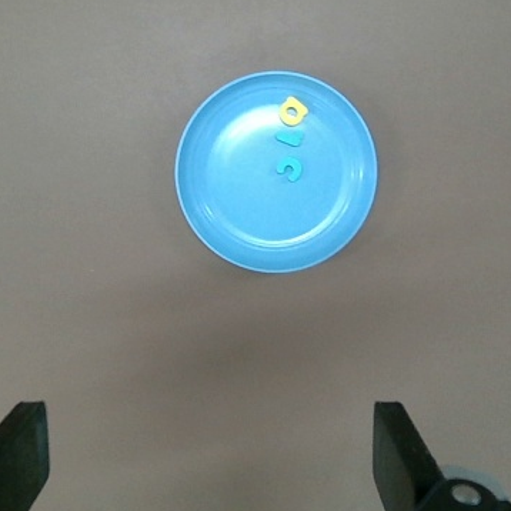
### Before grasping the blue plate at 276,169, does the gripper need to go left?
No.

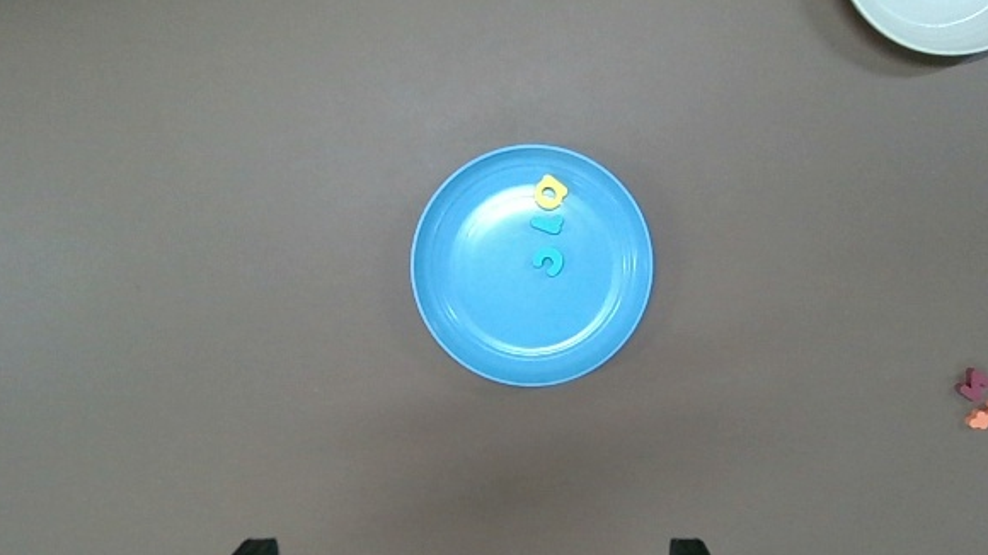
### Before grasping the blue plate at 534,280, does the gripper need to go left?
No.

